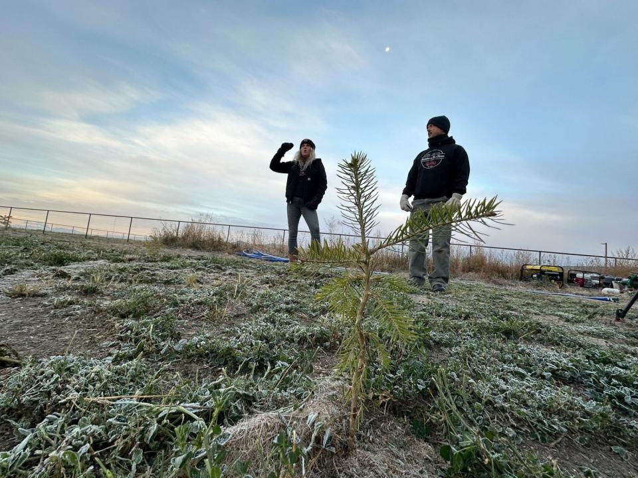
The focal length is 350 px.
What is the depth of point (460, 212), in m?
1.171
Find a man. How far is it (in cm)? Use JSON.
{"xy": [430, 190], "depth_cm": 359.5}
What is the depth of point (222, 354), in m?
1.723
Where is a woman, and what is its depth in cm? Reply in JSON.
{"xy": [301, 190], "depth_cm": 450.9}
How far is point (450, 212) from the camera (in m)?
1.180
